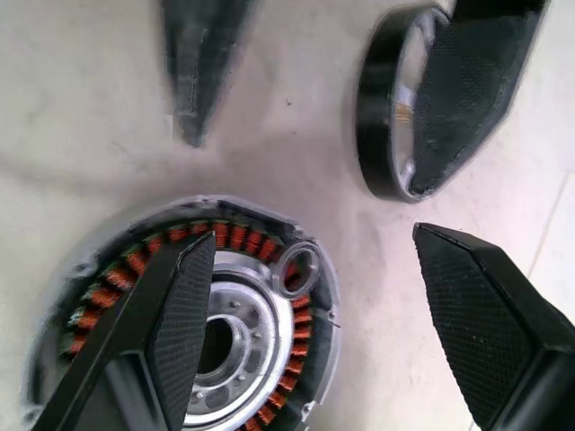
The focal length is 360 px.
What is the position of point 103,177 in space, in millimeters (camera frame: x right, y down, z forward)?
(-54, -11, 106)

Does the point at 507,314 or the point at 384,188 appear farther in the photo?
the point at 384,188

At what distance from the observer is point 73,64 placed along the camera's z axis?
0.099 m

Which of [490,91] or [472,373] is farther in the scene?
[490,91]

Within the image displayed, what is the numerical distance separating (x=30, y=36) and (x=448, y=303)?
0.126 metres

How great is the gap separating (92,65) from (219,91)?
46 mm

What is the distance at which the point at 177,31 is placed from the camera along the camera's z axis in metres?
0.074

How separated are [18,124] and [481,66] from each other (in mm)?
131

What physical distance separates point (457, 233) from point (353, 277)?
95mm

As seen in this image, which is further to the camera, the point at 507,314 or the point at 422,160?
the point at 422,160

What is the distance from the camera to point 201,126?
0.090 metres

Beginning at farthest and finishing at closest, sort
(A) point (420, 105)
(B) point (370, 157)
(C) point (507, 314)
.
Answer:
(B) point (370, 157) → (A) point (420, 105) → (C) point (507, 314)

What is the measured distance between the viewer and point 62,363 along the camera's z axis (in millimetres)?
86

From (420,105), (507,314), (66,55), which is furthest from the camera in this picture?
(420,105)

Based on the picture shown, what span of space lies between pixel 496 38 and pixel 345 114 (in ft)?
0.235

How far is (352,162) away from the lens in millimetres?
172

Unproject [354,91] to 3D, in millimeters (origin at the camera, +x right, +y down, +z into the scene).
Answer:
(33, -59, 167)

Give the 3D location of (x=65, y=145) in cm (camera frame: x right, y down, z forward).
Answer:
(-6.2, -2.0, 9.9)

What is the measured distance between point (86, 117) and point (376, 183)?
0.125 metres

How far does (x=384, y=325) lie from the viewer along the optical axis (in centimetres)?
19.4

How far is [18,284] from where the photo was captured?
93 millimetres

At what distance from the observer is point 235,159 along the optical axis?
13.4 cm

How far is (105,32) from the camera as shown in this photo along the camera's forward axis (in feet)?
0.335
